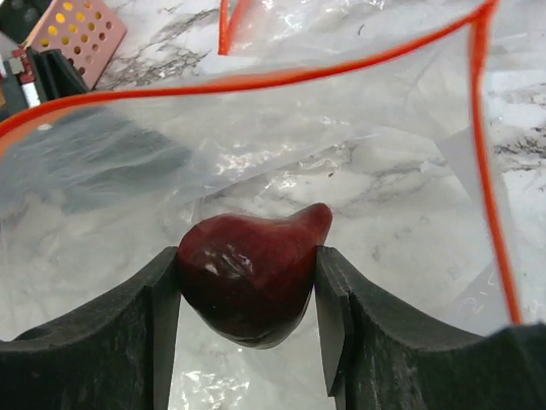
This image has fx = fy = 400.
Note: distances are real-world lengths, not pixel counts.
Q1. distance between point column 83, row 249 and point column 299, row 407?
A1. Roughly 24.6 cm

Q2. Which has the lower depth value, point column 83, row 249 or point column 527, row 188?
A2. Point column 527, row 188

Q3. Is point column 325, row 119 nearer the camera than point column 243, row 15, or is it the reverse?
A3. Point column 325, row 119

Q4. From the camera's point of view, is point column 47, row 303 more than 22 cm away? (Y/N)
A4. Y

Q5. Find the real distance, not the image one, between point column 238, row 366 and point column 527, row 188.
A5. Roughly 21.4 cm

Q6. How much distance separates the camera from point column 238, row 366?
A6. Roughly 27.3 cm

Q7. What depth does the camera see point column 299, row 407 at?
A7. Roughly 24.8 cm

